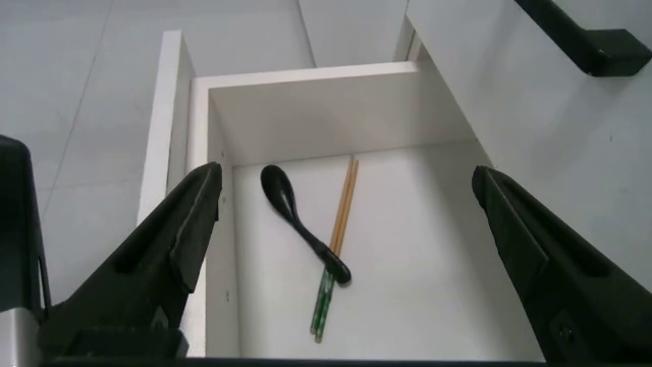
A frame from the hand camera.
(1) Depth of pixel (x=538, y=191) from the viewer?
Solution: Its depth is about 21.4 centimeters.
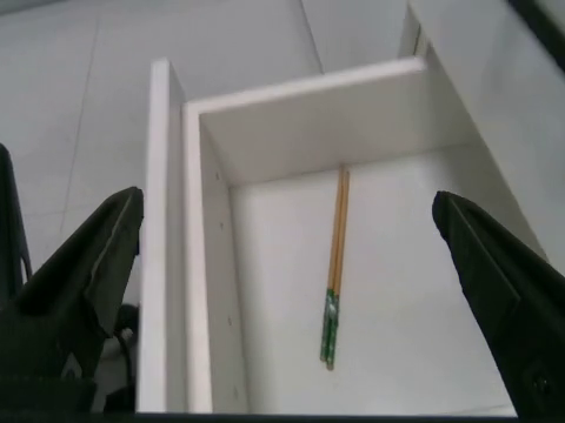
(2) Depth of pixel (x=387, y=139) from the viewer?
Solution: Its depth is about 45.2 centimeters.
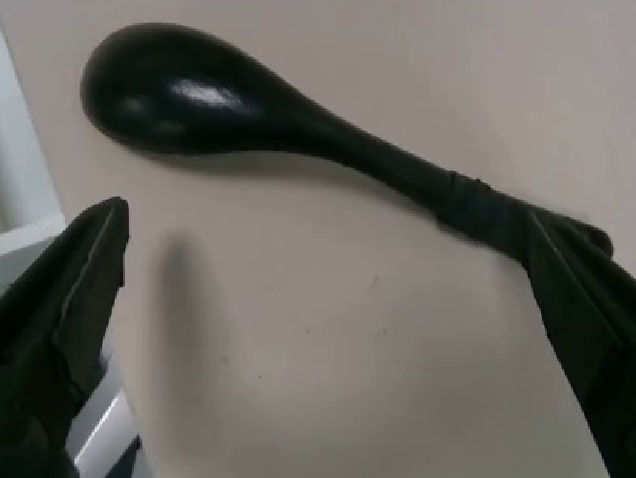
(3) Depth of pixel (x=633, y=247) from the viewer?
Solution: Its depth is about 19.0 centimeters.
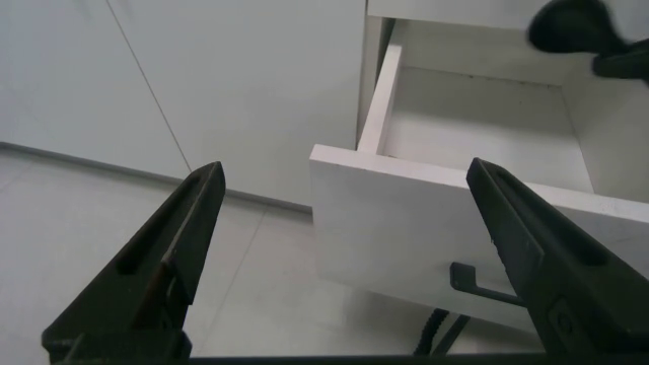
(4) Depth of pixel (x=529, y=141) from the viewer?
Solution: Its depth is about 51.8 centimeters.
